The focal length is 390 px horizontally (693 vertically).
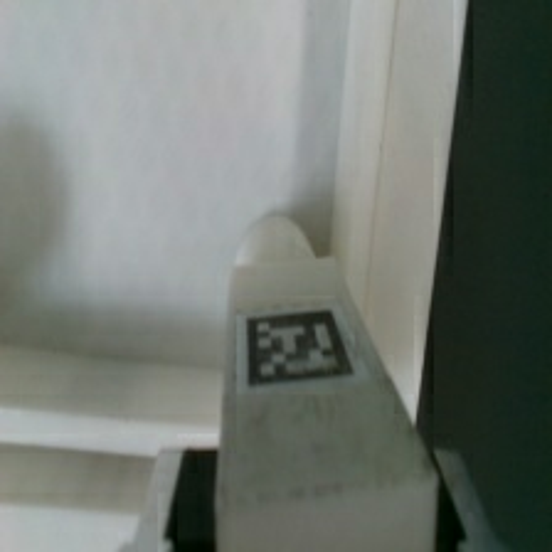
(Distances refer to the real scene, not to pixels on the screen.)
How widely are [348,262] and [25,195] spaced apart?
0.106 metres

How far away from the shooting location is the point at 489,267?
0.152 metres

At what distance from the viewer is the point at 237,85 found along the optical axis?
0.131 metres

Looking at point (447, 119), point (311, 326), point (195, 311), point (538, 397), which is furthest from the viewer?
point (538, 397)

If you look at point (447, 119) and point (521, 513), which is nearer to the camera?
point (447, 119)

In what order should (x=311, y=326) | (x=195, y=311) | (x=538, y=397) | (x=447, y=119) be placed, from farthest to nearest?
(x=538, y=397), (x=195, y=311), (x=447, y=119), (x=311, y=326)

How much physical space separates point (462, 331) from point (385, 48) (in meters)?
0.079

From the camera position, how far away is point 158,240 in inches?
5.33

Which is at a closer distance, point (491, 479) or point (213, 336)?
point (213, 336)

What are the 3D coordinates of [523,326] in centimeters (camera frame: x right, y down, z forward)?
(9.8, 1.3, 15.7)

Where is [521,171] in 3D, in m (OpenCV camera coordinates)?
(0.091, -0.021, 0.147)

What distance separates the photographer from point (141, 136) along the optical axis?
0.428 feet

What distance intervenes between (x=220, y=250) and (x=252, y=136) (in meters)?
0.025

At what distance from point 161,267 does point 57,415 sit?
0.133 ft

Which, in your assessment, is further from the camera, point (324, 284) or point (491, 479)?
point (491, 479)

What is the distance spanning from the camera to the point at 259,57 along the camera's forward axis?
13.1 centimetres

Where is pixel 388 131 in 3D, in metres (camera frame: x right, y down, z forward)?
(0.031, -0.023, 0.113)

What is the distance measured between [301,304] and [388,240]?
0.130 ft

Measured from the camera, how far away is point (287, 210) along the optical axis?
13.9 centimetres

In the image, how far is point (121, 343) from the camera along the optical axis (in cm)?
13.8

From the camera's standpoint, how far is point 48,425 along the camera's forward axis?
11.4cm

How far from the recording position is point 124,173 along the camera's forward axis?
0.131 metres

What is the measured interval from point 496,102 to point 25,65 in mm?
161
